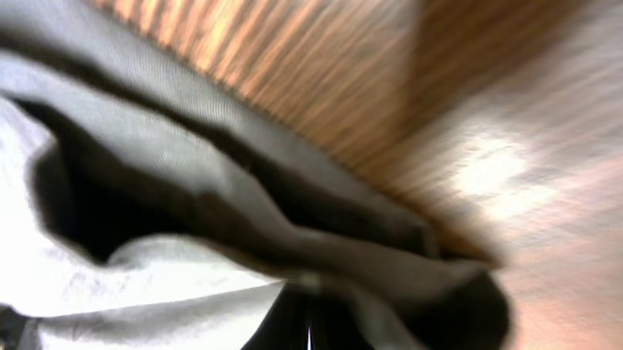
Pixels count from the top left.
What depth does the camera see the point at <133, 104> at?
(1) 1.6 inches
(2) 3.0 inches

(2) 3.0 inches

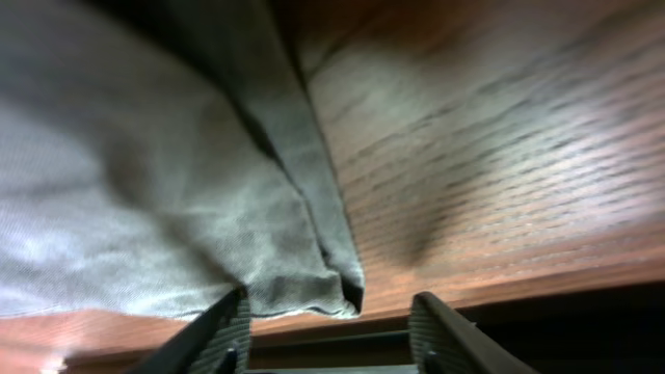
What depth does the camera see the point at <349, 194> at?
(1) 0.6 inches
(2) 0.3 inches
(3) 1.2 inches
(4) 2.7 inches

(4) 2.7 inches

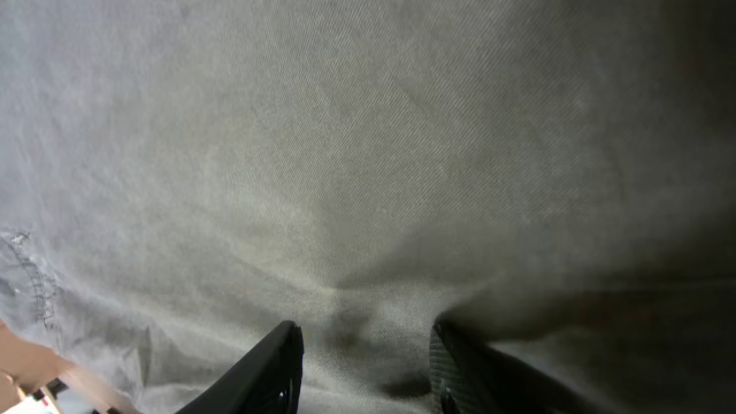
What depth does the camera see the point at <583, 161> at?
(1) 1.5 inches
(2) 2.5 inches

(2) 2.5 inches

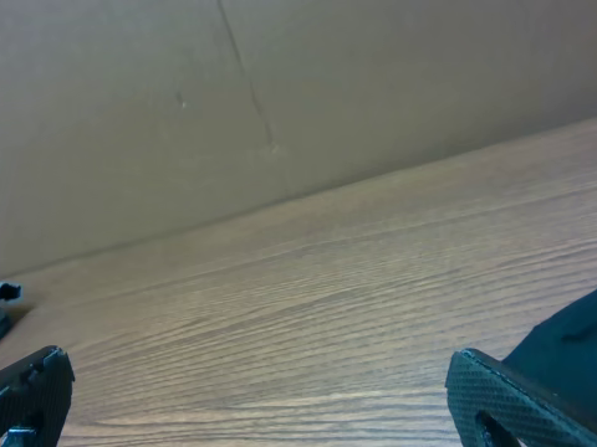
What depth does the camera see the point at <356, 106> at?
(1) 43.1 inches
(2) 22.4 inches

(2) 22.4 inches

